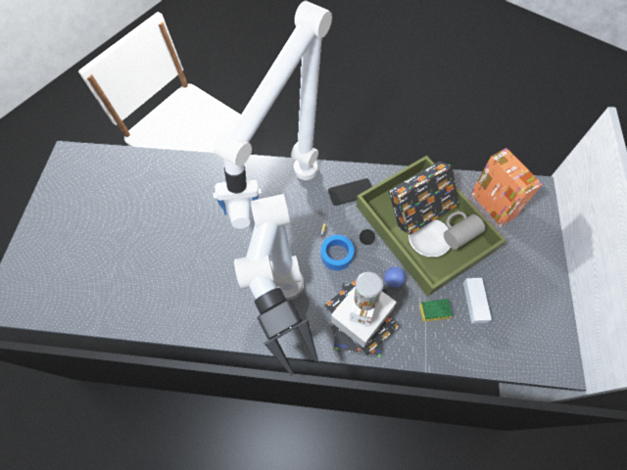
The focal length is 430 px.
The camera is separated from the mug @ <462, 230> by 1.36 m.
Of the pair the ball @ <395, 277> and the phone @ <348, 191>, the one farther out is the phone.
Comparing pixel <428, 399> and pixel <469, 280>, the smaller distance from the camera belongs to pixel <428, 399>.
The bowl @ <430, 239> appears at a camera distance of 1.46 m.
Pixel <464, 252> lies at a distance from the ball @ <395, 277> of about 0.28 m.
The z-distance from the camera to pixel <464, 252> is 1.44 m.
